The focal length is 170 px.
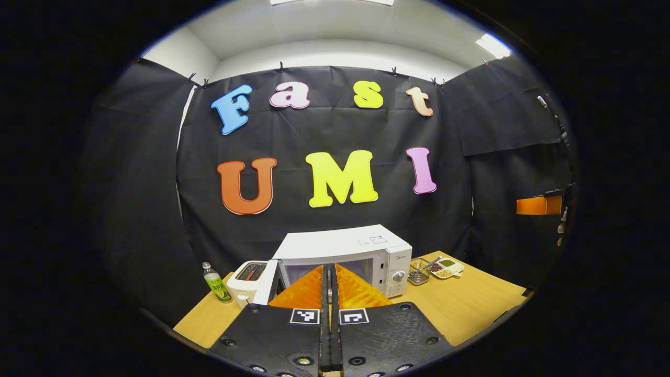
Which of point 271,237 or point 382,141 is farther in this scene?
point 382,141

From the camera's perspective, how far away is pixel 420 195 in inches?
32.06

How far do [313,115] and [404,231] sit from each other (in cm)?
83.2

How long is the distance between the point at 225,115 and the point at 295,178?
1.877 feet

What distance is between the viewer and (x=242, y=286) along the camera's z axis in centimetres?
34.9

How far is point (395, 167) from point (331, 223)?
1.525 ft

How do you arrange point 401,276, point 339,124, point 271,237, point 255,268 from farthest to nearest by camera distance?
point 339,124 → point 271,237 → point 255,268 → point 401,276

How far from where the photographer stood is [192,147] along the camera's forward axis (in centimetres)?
62.4

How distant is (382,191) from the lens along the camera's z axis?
0.816 meters

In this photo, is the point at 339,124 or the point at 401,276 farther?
the point at 339,124

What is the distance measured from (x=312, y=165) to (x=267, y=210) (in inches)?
12.46

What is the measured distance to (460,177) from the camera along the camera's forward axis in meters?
0.806

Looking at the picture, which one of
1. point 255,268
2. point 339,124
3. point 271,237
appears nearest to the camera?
point 255,268

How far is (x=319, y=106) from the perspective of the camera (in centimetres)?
78.5

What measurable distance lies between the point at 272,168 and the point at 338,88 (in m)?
0.645

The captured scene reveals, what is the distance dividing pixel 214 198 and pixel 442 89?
1.673 meters

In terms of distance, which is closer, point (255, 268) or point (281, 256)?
point (281, 256)

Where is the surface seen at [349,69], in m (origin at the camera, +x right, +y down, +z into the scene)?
(0.110, -0.902, 0.805)

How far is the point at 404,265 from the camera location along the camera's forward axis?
0.400 m

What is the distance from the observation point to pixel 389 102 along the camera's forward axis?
84.9cm

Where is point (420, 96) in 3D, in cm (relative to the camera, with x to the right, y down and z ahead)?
(58.5, -72.3, 83.4)

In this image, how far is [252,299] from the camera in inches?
12.96

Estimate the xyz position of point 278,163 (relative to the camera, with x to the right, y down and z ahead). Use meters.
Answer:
(-0.254, -0.152, 0.743)
